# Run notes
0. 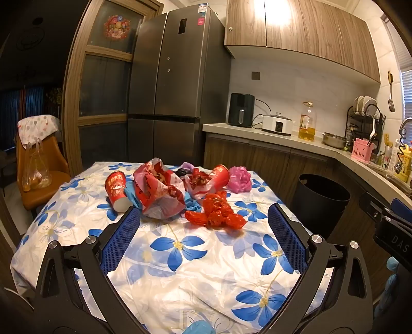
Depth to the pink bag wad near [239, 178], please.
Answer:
Roughly 49.7 centimetres
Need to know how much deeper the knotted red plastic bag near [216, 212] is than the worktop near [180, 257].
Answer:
Roughly 7.6 centimetres
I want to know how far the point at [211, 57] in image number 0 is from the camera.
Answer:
Roughly 97.4 centimetres
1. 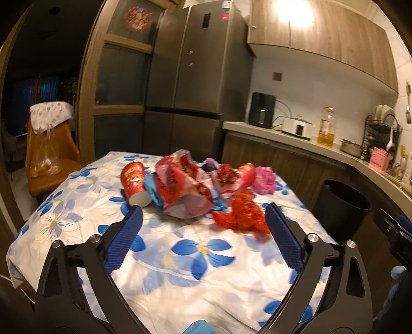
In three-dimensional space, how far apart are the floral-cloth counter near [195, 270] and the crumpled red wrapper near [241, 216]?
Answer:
Roughly 13.6 centimetres
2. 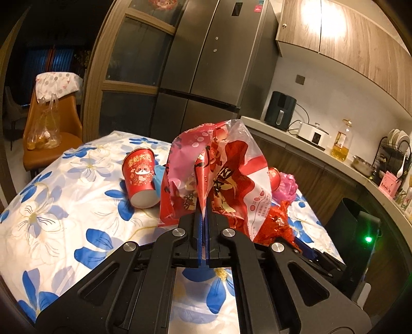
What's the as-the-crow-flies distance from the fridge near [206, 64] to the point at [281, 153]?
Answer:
Roughly 75.7 centimetres
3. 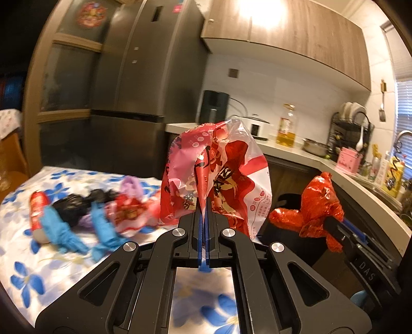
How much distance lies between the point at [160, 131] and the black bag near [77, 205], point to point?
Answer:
Roughly 74.9 centimetres
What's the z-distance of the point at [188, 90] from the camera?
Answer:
Roughly 111.5 centimetres
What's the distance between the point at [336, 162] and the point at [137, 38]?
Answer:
Roughly 180.8 centimetres
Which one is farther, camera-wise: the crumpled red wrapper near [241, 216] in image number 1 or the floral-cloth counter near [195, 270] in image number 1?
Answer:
The crumpled red wrapper
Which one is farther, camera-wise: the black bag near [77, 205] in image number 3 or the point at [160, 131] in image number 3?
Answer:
The point at [160, 131] in image number 3
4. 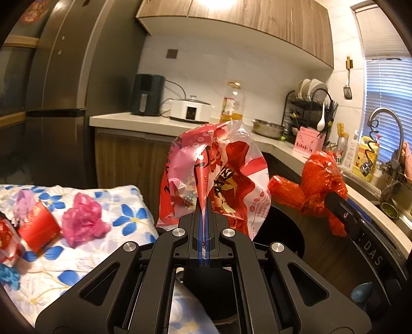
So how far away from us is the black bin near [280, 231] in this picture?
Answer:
Roughly 29.8 centimetres
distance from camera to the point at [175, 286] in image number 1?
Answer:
Roughly 16.0 centimetres
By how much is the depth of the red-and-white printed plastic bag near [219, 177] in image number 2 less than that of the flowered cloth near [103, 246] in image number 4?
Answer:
7.8 centimetres
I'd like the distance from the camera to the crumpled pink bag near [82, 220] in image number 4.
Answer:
Roughly 20.6 centimetres
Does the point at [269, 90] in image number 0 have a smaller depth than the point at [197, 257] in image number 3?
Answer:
No
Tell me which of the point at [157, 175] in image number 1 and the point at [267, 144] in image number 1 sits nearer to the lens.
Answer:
The point at [157, 175] in image number 1
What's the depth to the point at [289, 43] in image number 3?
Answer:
Roughly 76.7 centimetres
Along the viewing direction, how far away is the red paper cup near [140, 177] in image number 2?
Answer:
Roughly 22.1 centimetres
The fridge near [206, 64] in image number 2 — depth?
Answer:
Roughly 89.4 centimetres
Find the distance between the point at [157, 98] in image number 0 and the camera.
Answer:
Roughly 107.6 centimetres
